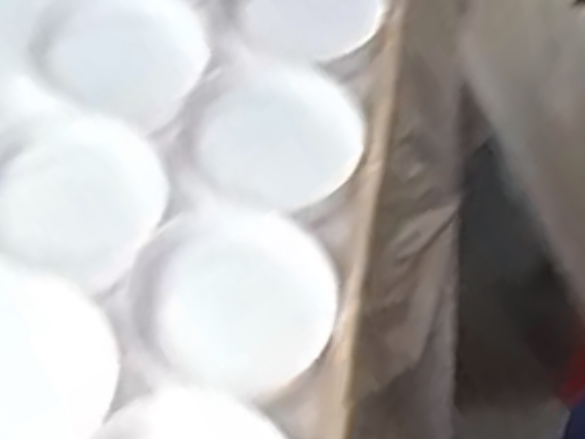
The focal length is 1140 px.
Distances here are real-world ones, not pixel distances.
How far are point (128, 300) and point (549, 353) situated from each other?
850mm

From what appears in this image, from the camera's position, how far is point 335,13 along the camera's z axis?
1.755 feet

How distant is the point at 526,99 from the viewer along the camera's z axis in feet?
2.742

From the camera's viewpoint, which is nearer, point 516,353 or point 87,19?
point 87,19

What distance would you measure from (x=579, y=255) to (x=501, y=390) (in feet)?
1.298

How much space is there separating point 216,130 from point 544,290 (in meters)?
0.773

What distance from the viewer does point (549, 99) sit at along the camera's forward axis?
815 mm

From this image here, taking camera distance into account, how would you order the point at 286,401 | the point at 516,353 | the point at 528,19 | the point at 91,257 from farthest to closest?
the point at 516,353 > the point at 528,19 > the point at 91,257 > the point at 286,401

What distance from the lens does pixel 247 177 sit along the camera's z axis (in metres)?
0.491

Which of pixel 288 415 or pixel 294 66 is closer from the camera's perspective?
pixel 288 415

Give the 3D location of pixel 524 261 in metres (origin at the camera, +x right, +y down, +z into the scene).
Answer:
(0.238, 0.043, 1.169)

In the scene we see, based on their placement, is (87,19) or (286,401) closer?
(286,401)

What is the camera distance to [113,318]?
439 mm

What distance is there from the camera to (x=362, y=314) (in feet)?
1.349

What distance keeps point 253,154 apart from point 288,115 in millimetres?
27

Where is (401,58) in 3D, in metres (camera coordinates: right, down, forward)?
(0.047, -0.069, 0.489)

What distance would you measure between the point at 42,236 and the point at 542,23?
487mm

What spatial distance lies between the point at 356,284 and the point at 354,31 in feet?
0.535

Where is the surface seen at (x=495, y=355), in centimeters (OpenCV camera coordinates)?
(21.0, 14.0, 118.3)

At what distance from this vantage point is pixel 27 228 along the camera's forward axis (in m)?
0.463

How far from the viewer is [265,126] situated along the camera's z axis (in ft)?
1.638

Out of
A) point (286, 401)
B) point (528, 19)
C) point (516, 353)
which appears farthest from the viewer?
point (516, 353)

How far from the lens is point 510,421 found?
120.2 centimetres
